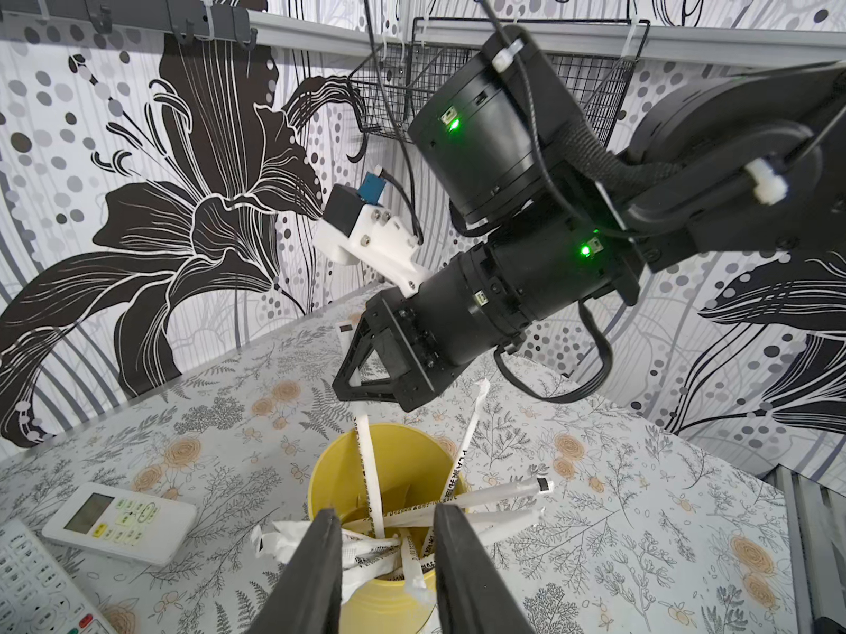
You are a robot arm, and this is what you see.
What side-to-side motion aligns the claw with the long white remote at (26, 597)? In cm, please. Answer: 29.5 cm to the left.
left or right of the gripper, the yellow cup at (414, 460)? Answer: right
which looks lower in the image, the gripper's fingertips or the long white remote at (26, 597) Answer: The long white remote at (26, 597) is lower in the image.
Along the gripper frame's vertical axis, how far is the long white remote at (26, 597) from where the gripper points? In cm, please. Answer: The gripper should go 23.7 cm down.
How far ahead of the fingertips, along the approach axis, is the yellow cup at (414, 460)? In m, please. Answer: The yellow cup at (414, 460) is 0.160 m ahead.
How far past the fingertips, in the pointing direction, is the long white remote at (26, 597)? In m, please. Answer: 0.104 m forward.
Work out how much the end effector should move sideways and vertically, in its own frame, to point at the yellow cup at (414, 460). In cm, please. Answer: You'd move 2.6 cm to the right and 15.2 cm down.
